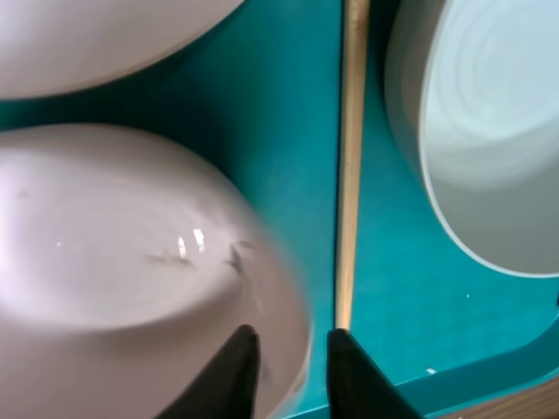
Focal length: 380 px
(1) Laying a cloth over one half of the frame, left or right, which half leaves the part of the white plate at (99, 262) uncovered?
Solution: right
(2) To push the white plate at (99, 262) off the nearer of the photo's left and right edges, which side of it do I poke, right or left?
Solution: right
